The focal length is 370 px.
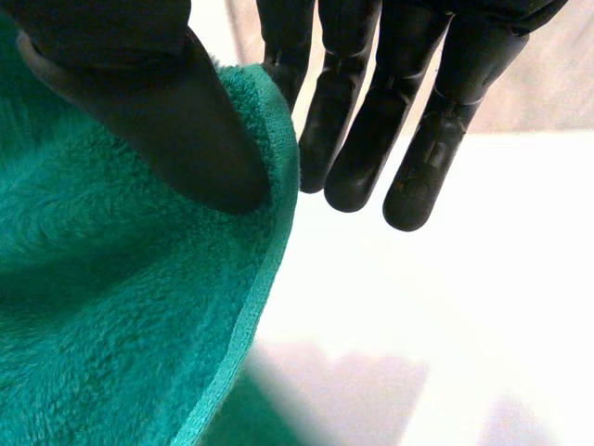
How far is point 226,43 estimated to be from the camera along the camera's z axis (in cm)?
87.4

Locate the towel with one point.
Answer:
[111, 307]

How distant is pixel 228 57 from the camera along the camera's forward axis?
0.89 meters
